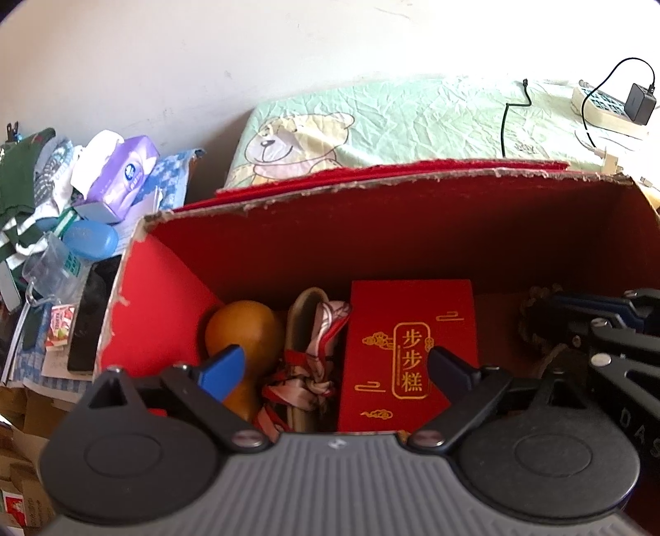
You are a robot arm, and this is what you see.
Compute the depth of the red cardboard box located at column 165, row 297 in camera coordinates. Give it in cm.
Around 16.3 cm
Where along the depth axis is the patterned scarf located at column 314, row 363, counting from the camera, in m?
Around 0.165 m
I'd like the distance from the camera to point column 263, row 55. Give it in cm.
Around 39.6 cm
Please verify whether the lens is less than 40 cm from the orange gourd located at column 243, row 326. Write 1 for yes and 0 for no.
1
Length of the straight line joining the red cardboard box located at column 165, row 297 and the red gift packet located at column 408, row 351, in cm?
Around 14.9 cm
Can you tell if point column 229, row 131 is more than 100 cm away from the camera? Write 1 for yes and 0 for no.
0
